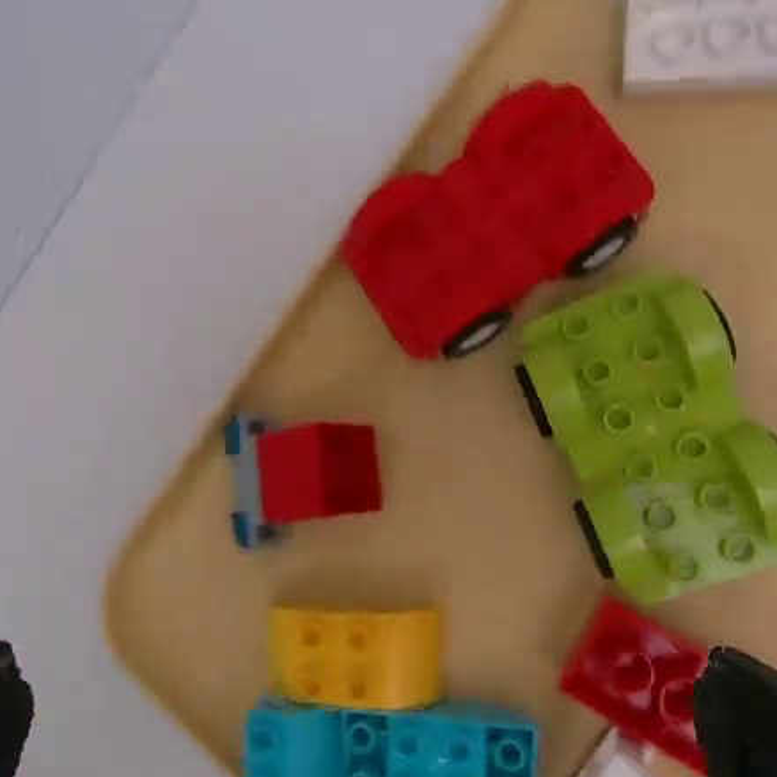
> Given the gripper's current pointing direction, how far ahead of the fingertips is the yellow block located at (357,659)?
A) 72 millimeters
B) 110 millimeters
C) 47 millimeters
B) 110 millimeters
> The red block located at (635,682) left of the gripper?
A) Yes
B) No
B) No
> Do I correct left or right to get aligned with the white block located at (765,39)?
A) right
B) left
A) right
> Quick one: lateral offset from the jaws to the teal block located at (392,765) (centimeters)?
1.3 centimeters right
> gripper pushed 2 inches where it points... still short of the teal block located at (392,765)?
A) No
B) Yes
B) Yes
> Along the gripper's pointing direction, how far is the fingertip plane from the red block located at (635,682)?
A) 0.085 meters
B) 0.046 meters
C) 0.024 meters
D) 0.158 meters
A) 0.085 meters
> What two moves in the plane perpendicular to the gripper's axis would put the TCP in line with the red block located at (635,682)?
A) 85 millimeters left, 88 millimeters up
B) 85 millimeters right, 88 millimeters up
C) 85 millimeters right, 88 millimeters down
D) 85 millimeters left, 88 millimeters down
C) 85 millimeters right, 88 millimeters down
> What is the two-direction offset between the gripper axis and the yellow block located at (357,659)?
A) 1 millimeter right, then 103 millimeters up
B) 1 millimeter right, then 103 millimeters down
B) 1 millimeter right, then 103 millimeters down
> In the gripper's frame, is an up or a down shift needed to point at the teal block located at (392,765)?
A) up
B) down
B) down
